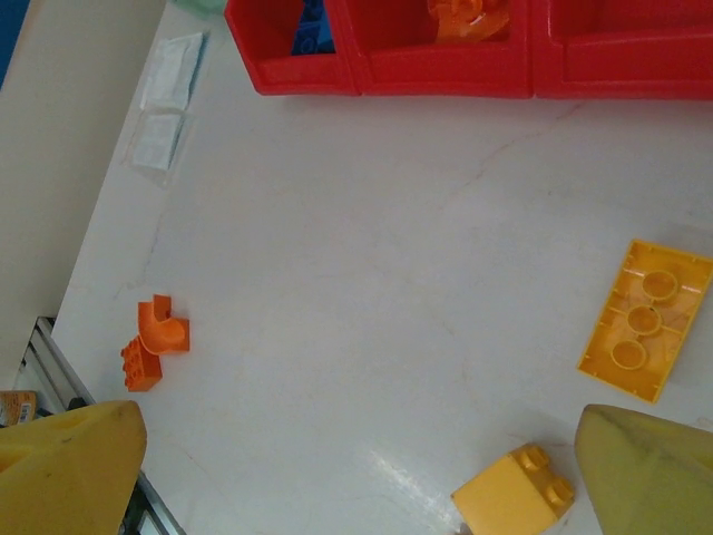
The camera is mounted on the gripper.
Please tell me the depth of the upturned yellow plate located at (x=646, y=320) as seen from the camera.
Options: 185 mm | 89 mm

185 mm

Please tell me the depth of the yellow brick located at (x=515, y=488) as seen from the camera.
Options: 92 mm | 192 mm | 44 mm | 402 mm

192 mm

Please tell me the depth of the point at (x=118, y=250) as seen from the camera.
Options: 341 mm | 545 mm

545 mm

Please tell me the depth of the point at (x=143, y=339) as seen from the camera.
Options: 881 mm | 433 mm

433 mm

